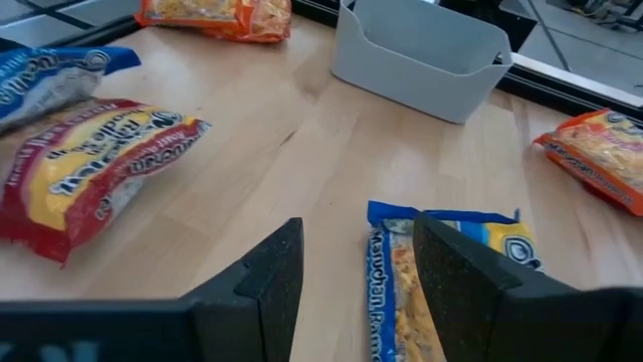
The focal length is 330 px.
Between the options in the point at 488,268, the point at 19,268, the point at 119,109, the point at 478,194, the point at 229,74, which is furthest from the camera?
the point at 229,74

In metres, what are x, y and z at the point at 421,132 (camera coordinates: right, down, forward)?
(0.111, -0.053, 0.361)

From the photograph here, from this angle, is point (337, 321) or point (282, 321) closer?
point (282, 321)

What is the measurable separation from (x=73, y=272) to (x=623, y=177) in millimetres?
455

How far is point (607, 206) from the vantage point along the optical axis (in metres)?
0.339

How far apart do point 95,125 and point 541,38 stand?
416.5cm

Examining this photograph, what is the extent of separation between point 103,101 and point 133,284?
5.39 inches

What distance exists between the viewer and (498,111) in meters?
0.434

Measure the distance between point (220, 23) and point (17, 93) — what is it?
238mm

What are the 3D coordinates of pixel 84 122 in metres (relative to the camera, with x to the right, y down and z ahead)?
(-0.152, -0.037, 0.209)

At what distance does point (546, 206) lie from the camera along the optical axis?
31.8cm

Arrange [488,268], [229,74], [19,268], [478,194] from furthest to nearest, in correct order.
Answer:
[229,74], [478,194], [19,268], [488,268]

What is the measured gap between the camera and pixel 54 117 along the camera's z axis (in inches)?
8.52

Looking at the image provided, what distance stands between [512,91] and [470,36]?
115 mm

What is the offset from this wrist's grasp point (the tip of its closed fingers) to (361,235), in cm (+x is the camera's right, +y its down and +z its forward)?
(2.0, 2.3, 13.7)

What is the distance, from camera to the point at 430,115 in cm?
38.6

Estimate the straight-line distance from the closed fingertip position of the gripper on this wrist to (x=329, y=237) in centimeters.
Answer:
13.2

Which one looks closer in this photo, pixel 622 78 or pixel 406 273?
pixel 406 273

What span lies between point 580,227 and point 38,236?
412 mm

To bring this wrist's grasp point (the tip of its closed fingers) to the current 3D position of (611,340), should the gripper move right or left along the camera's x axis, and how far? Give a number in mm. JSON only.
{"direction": "right", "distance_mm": 25}

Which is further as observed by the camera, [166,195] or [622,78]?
[622,78]

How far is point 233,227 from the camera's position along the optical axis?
22.8 cm

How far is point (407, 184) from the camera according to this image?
0.975ft

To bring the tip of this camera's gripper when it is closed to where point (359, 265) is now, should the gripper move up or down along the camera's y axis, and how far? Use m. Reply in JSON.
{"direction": "down", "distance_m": 0.041}

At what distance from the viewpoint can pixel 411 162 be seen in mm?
320

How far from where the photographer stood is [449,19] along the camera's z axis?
0.426 metres

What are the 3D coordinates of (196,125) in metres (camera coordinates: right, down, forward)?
(-0.087, -0.038, 0.227)
